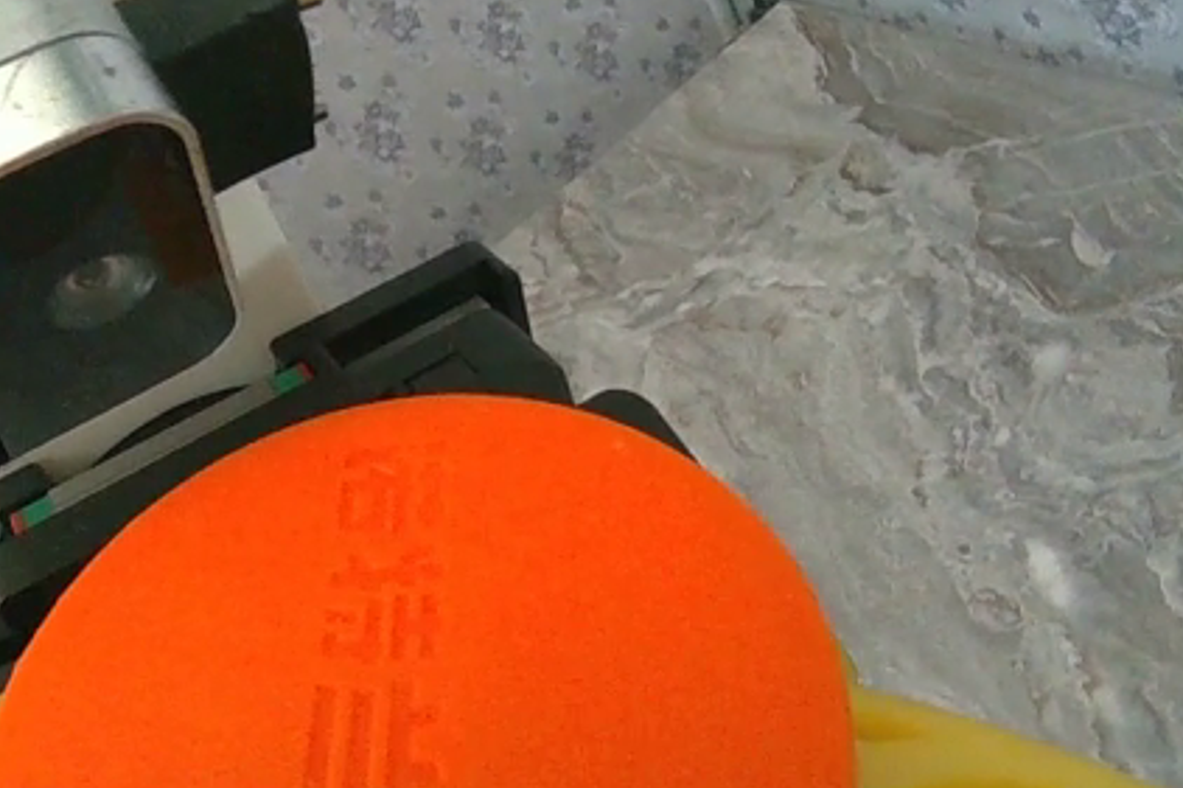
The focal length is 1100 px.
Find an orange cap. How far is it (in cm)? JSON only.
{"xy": [452, 694], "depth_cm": 6.5}
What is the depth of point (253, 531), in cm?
7.5
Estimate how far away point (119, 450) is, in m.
0.138
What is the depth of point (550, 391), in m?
0.133
